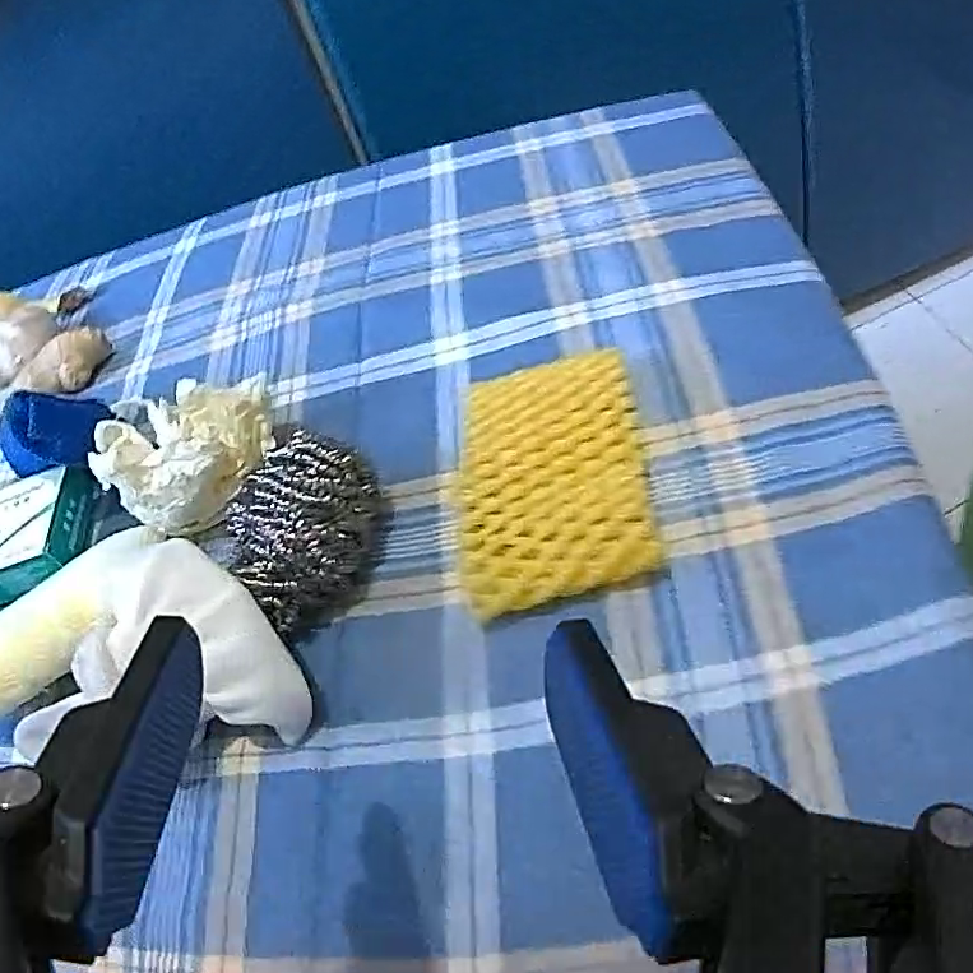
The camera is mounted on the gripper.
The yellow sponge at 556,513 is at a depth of 216 mm.
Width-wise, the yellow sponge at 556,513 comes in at 56 mm.
